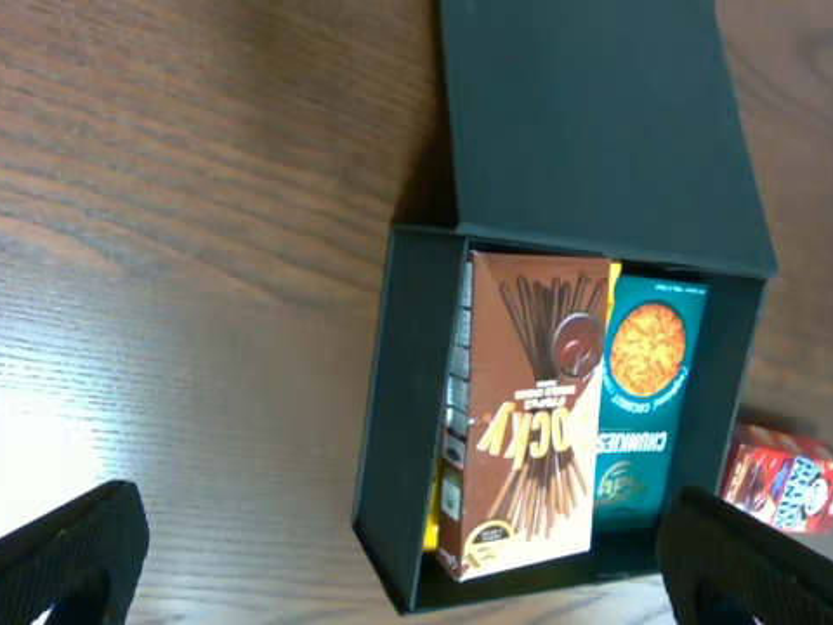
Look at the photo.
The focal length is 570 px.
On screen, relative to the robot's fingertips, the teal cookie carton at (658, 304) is higher.
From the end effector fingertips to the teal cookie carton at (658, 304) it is 0.285 m.
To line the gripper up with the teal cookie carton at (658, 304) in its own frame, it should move 0.154 m right and 0.069 m down.
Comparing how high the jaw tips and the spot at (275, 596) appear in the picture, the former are higher.
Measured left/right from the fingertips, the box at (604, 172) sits 0.101 m right.
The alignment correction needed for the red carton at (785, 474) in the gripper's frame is 0.288 m right and 0.219 m down.
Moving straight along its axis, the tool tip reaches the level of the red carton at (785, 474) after 0.251 m.
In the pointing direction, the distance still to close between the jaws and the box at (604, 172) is 0.206 m.
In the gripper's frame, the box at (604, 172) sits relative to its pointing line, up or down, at 0.013 m up.
